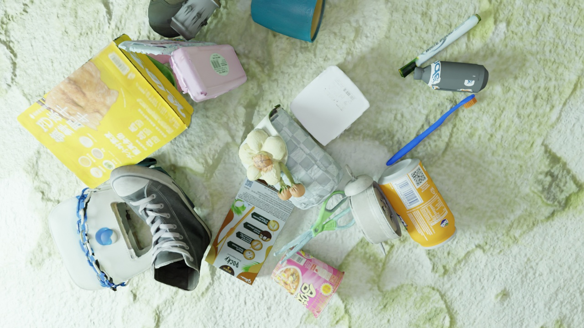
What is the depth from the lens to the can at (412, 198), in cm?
70.4
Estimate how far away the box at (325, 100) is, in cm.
71.1
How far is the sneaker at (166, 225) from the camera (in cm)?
70.5
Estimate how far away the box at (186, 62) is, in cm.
63.8
